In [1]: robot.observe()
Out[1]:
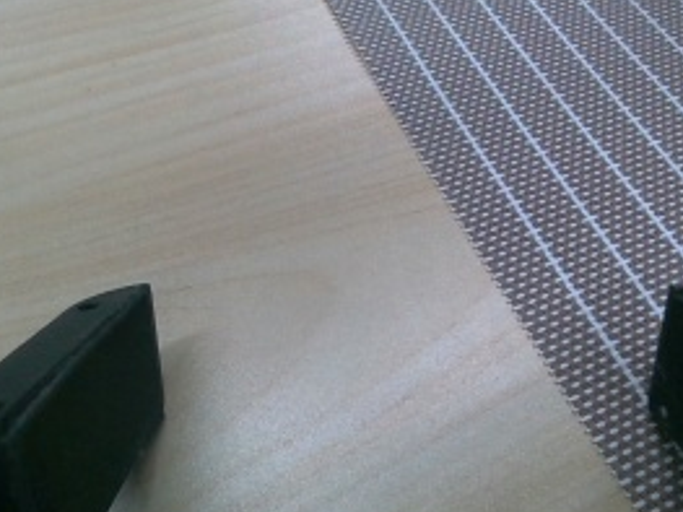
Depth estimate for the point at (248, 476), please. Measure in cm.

Approximately 9.3 centimetres.

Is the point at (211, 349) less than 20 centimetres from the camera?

Yes.

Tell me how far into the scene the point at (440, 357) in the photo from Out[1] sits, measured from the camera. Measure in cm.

Approximately 10.4 centimetres.

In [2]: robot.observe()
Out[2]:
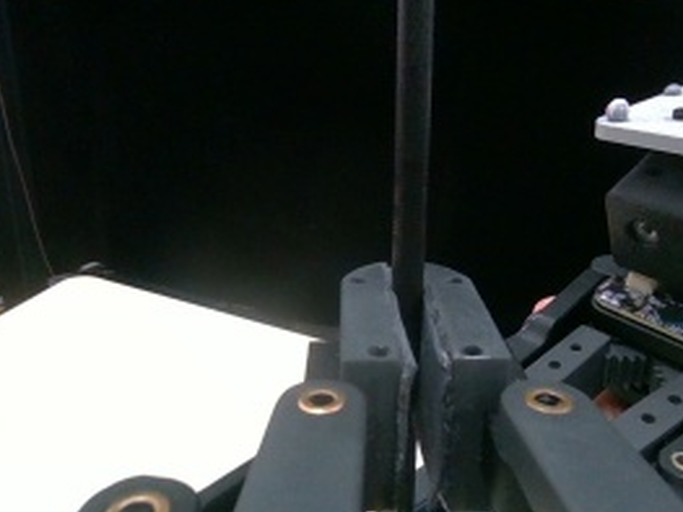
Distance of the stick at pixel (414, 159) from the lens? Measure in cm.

Approximately 9.0 centimetres.

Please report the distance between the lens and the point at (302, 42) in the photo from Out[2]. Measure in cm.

Approximately 112.5 centimetres.

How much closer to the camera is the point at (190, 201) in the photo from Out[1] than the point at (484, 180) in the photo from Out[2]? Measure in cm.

95.7 centimetres.

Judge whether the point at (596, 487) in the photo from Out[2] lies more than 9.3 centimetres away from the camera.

No.

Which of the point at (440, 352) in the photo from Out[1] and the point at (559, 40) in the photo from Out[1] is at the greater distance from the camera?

The point at (559, 40) in the photo from Out[1].

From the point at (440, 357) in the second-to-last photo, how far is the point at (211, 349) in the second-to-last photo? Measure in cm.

Approximately 4.3 centimetres.

